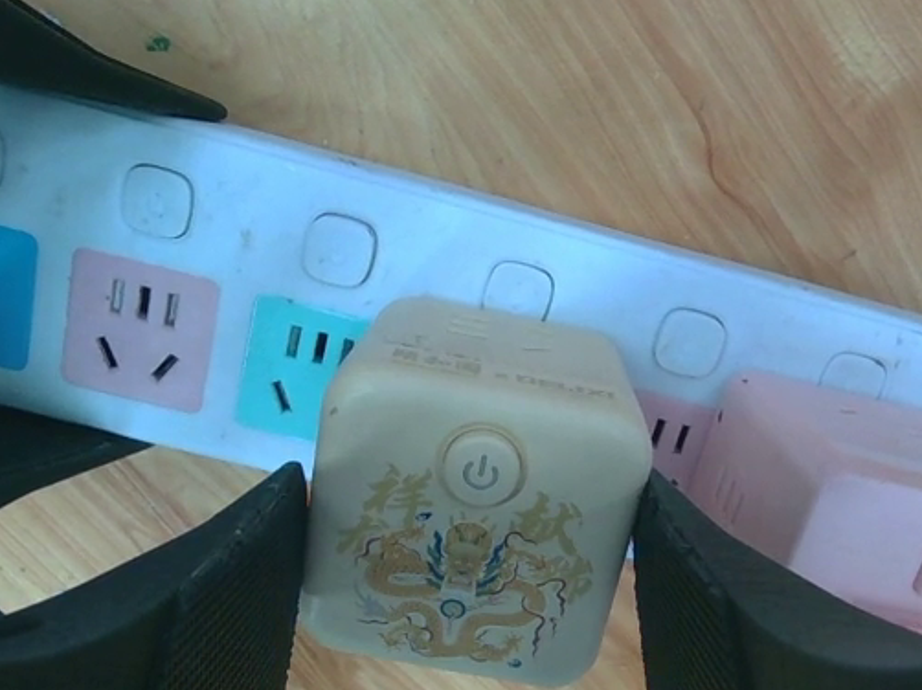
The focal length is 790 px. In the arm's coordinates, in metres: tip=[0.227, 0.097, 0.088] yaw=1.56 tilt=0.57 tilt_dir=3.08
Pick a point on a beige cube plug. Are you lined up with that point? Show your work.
Beige cube plug: at (480, 472)
Where the gripper would land: (471, 480)
Error right in the picture ≈ 0.002 m
Error up in the picture ≈ 0.009 m
Picture right, in the arm's axes = (cos(yaw), sin(yaw)) = (cos(1.56), sin(1.56)) = (0.011, 1.000)
Picture up, in the arm's axes = (-sin(yaw), cos(yaw)) = (-1.000, 0.011)
Move = error right * picture right + error up * picture up = 0.002 * (0.011, 1.000) + 0.009 * (-1.000, 0.011) = (-0.009, 0.002) m
New position = tip + move = (0.227, 0.097) + (-0.009, 0.002) = (0.218, 0.099) m
Length of the move = sqrt((-0.009)^2 + 0.002^2) = 0.009 m
Lined up (within 0.02 m)? 0.009 < 0.02, so yes
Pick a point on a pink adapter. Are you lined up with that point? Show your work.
Pink adapter: at (843, 481)
Where the gripper would land: (471, 480)
Error right in the picture ≈ 0.064 m
Error up in the picture ≈ 0.006 m
Picture right, in the arm's axes = (cos(yaw), sin(yaw)) = (cos(1.56), sin(1.56)) = (0.011, 1.000)
Picture up, in the arm's axes = (-sin(yaw), cos(yaw)) = (-1.000, 0.011)
Move = error right * picture right + error up * picture up = 0.064 * (0.011, 1.000) + 0.006 * (-1.000, 0.011) = (-0.005, 0.064) m
New position = tip + move = (0.227, 0.097) + (-0.005, 0.064) = (0.222, 0.161) m
Length of the move = sqrt((-0.005)^2 + 0.064^2) = 0.064 m
Lined up (within 0.02 m)? 0.064 >= 0.02, so no
